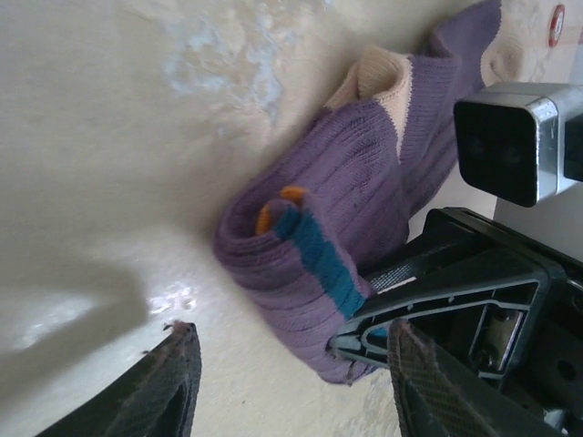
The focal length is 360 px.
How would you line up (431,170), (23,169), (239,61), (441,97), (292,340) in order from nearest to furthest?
(23,169) < (239,61) < (292,340) < (441,97) < (431,170)

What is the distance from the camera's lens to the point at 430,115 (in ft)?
0.535

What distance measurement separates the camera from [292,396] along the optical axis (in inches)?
6.57

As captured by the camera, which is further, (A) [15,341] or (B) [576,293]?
(B) [576,293]

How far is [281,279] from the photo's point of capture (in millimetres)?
106

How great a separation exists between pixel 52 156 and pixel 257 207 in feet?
0.187

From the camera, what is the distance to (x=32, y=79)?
7.1cm

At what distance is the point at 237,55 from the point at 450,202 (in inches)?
8.35

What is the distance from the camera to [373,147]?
0.138 meters

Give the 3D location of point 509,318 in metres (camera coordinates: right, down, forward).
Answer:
(0.086, 0.040, 0.137)

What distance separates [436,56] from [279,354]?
0.153 m

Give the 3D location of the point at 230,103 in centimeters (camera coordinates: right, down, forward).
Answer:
(-1.7, -3.4, 10.6)

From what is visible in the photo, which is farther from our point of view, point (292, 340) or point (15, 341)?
point (292, 340)

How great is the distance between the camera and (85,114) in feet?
0.258

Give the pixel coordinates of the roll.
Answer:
(305, 240)

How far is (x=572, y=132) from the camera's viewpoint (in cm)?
12.6

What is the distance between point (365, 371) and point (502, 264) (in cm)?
7.1

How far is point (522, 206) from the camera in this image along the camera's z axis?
0.144m
